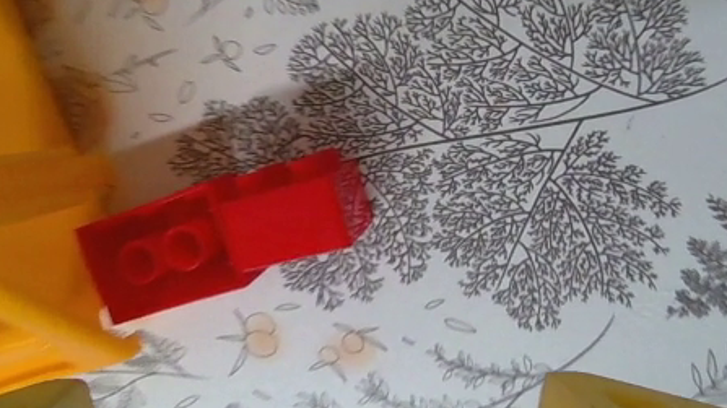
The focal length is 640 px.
> Pulling the red lego at pixel (197, 244) to centre it in the picture: is the leading edge its right or left side?
Right
> If someone accidentally deleted half the image and the red lego at pixel (197, 244) vanished, which half went, right or left?
Left
